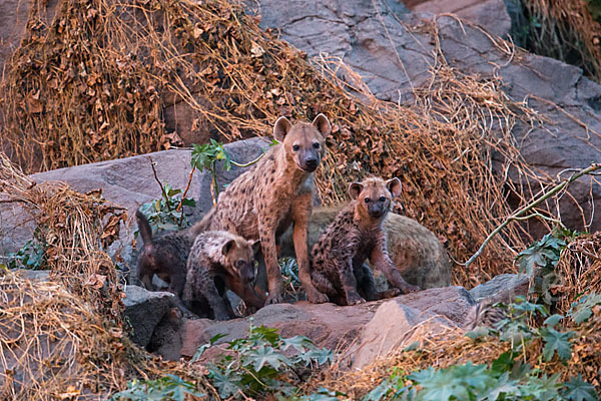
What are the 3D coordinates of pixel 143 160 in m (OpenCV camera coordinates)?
(-1.40, -0.35, 14.36)

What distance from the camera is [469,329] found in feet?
27.0

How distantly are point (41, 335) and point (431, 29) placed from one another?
12.6m

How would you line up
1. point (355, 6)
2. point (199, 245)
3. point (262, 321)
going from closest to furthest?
point (262, 321) < point (199, 245) < point (355, 6)

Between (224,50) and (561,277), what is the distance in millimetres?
7990

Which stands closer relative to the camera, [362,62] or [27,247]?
[27,247]

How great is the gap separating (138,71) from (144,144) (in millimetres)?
782

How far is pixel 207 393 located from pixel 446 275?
5084 mm

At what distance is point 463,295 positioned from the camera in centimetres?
1004

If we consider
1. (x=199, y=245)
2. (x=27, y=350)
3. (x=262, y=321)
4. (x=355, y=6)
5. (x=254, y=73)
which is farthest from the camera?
(x=355, y=6)

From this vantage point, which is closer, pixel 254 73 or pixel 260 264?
pixel 260 264

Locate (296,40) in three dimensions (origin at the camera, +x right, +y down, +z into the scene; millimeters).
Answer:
(-41, -1853, 18609)

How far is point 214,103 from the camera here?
1678 cm

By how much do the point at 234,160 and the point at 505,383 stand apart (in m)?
8.08

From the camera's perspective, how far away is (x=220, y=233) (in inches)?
465

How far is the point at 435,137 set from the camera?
17.0 meters

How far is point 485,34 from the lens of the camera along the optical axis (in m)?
20.2

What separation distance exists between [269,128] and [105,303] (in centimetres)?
729

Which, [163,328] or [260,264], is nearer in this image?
[163,328]

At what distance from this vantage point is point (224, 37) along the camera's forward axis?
55.5 ft

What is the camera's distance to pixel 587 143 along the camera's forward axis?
699 inches

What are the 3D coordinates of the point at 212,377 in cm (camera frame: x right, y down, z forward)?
(-44, 88, 800)

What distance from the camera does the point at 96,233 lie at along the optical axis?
32.2 ft
